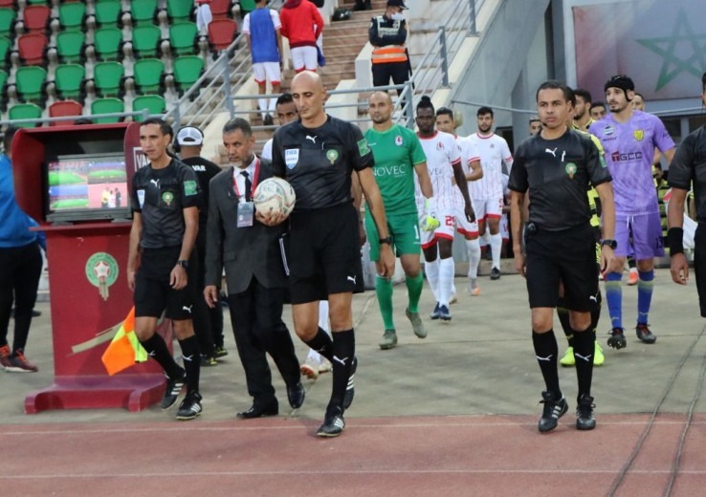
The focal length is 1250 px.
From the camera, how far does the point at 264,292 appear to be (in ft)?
26.3

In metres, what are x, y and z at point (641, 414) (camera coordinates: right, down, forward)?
(1.71, 0.98, 7.40)

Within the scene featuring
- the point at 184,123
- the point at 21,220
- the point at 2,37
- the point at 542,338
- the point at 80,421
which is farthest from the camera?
the point at 2,37

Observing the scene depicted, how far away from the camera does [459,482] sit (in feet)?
20.4

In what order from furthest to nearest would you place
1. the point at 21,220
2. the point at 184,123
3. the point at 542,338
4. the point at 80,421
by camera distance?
the point at 184,123
the point at 21,220
the point at 80,421
the point at 542,338

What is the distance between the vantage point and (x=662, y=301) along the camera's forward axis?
469 inches

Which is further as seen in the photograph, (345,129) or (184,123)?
(184,123)

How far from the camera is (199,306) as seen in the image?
394 inches

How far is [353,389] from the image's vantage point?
8078mm

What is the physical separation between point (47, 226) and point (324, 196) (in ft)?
8.66

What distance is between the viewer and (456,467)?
649cm

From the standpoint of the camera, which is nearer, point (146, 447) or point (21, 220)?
point (146, 447)

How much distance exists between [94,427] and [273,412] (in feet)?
3.97

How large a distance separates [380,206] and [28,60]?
16253 millimetres

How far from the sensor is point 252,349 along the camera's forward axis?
8.08 meters

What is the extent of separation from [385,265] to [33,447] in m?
2.47

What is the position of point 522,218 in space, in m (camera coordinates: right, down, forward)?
(1.01, -0.18, 7.46)

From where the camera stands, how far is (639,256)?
9594mm

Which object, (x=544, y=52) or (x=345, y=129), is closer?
(x=345, y=129)

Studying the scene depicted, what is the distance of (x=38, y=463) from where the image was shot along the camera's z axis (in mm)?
7336

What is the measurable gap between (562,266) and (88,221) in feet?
12.0

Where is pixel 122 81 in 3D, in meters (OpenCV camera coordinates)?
(-3.92, -2.84, 21.33)

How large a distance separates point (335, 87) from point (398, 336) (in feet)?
27.2
